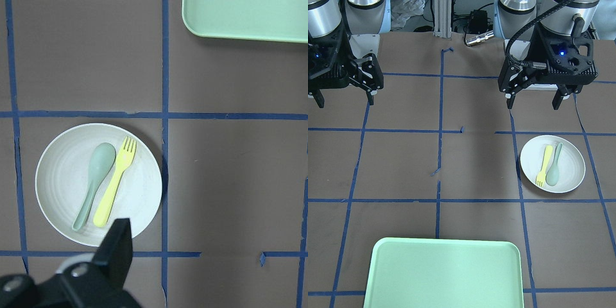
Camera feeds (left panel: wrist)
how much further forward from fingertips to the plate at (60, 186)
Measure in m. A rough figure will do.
0.32
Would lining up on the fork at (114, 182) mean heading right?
no
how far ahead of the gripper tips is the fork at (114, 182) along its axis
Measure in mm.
312
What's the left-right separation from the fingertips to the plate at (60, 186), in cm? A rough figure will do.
25 left
